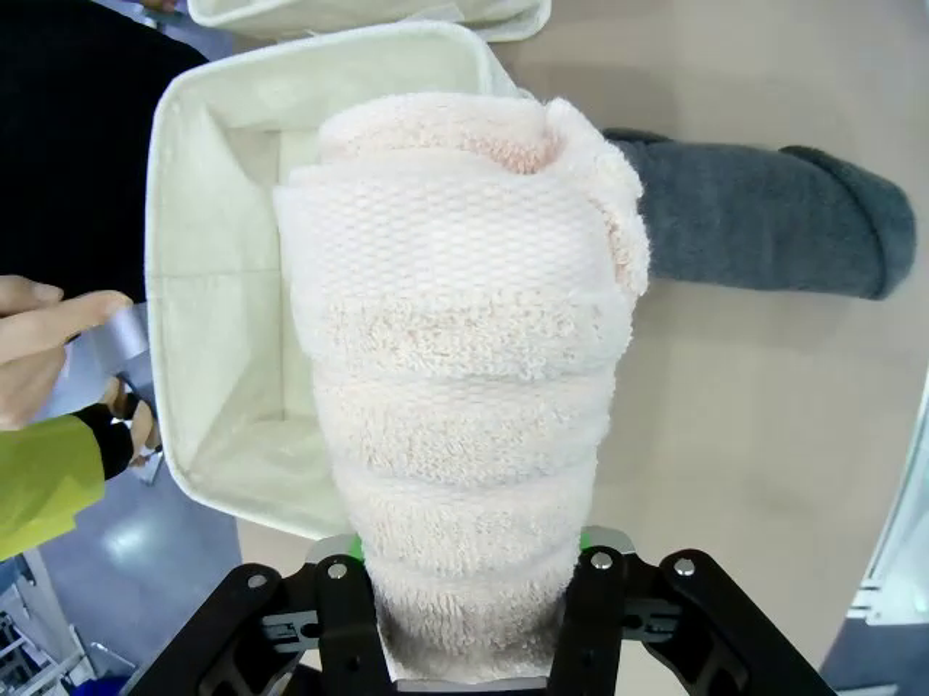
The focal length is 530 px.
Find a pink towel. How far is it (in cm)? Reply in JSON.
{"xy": [465, 364], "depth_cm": 7.8}
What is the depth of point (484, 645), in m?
0.10
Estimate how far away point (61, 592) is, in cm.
243.8
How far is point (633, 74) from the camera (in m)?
0.31
